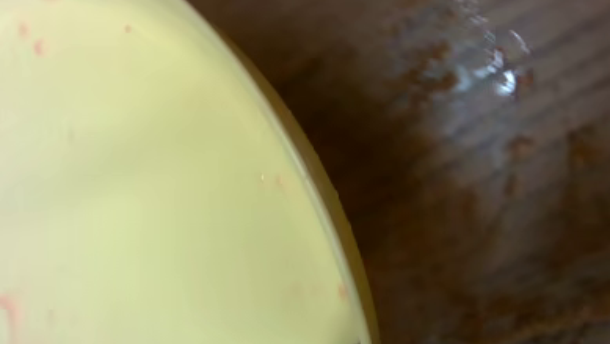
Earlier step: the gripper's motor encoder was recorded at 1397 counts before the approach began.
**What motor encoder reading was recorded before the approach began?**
1397 counts

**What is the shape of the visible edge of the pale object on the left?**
Curved, like an arc

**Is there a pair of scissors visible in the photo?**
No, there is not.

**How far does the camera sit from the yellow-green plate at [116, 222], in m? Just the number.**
0.136

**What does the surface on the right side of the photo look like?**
It is a dark brown, wood-like surface with a streaked grain and a shiny reflection.

